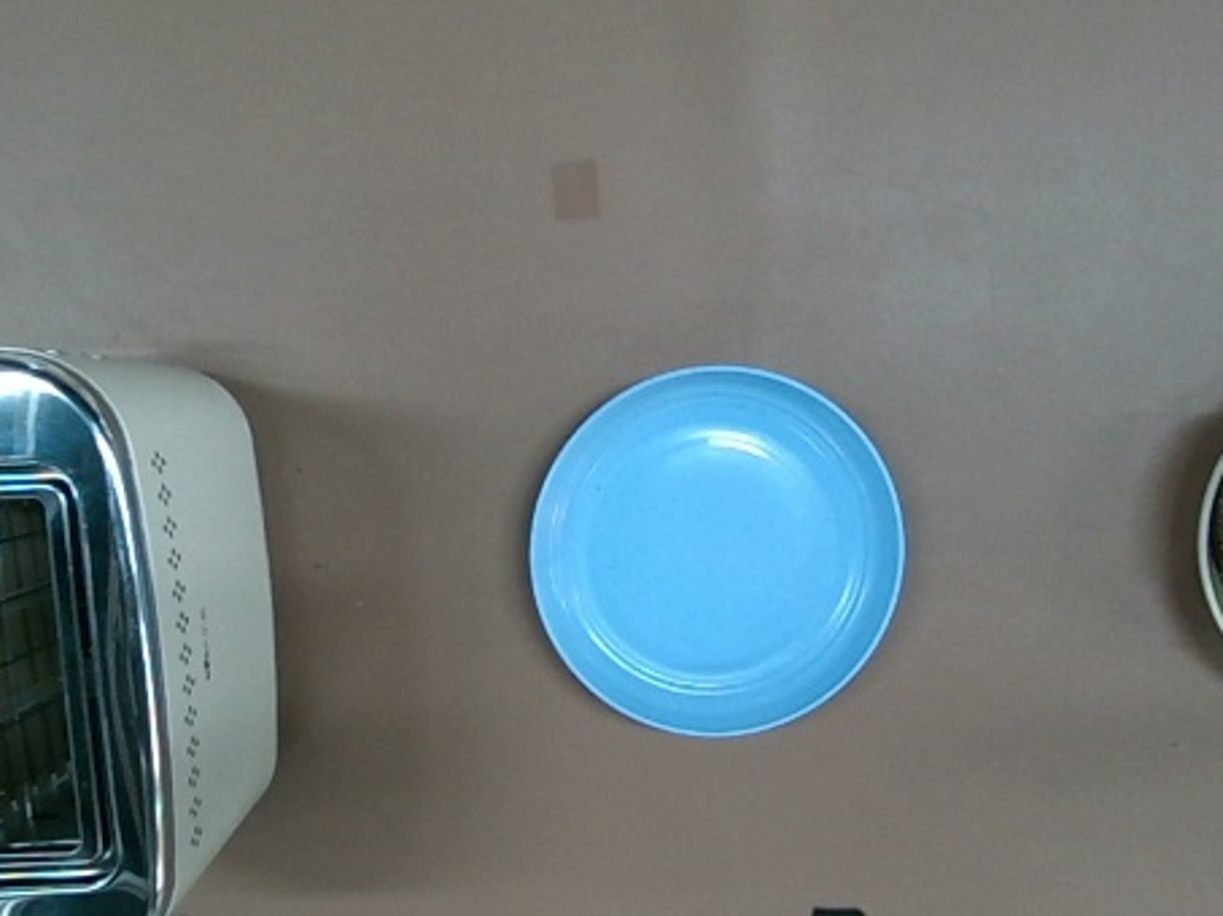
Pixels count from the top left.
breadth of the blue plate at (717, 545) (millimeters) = 199
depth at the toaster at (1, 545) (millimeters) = 402
